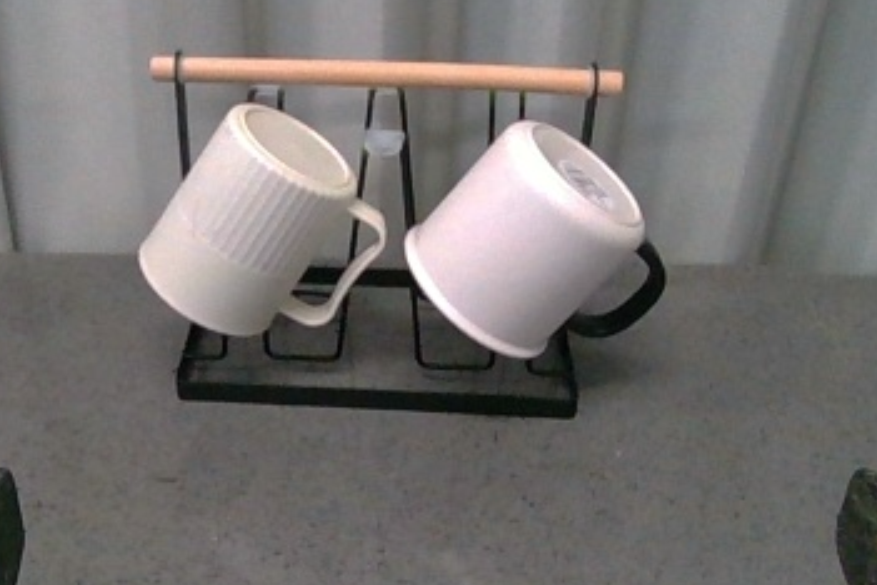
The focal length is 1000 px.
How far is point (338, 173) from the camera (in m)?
0.51
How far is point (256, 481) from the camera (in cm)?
50.9
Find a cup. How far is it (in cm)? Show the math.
Position in the image: (231, 248)
Endpoints: (208, 326), (329, 145)
Size in pixels = sqrt((329 - 208)^2 + (326 - 145)^2) = 218 px
Real size ≈ 11.3 cm
Depth = focal length * real size / size in pixels = 1000 * 11.3 / 218 = 51.8 cm
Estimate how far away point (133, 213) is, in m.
0.70
